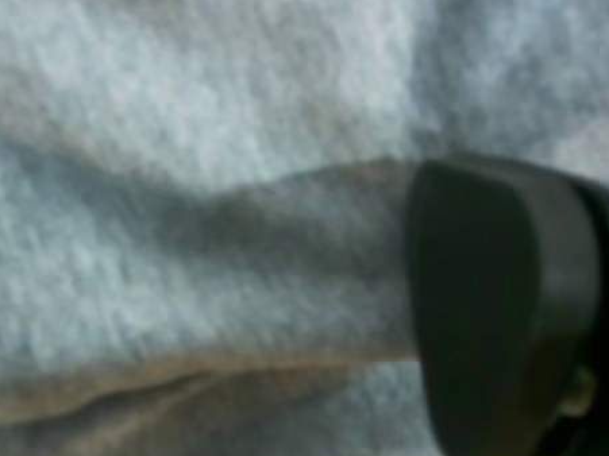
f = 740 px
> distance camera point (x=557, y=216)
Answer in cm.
About 8 centimeters.
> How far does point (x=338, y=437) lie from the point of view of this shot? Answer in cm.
14 centimeters.
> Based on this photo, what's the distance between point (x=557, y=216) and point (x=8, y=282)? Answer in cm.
Looks like 9 centimeters.
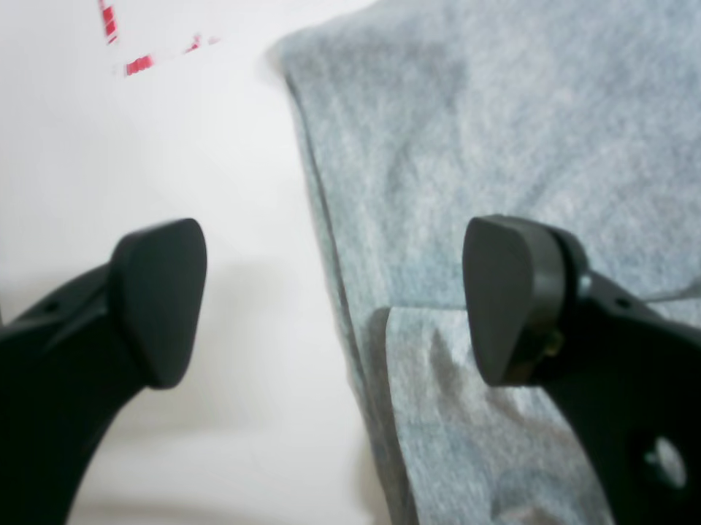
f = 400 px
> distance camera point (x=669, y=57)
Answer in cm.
About 18 centimeters.
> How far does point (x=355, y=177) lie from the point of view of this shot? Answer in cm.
22 centimeters.
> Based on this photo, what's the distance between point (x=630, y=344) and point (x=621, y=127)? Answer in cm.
Looks like 16 centimeters.
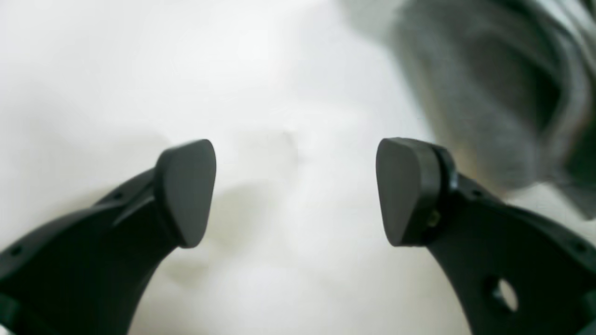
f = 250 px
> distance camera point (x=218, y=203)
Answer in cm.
About 18 centimeters.
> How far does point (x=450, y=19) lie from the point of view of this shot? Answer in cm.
20 centimeters.
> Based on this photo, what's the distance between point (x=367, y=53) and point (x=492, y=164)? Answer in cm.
Looks like 13 centimeters.
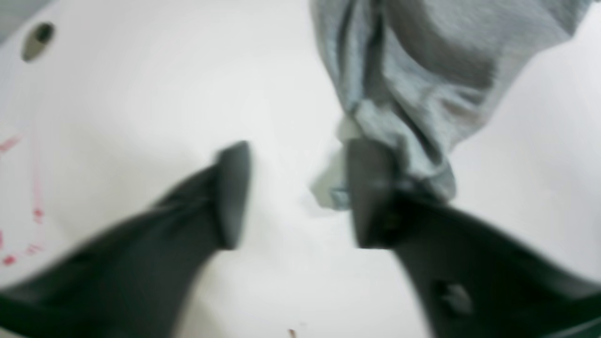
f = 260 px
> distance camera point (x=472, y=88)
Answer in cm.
About 23 centimeters.
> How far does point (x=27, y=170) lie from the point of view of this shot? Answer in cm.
31 centimeters.
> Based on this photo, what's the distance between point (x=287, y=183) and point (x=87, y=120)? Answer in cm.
Looks like 28 centimeters.
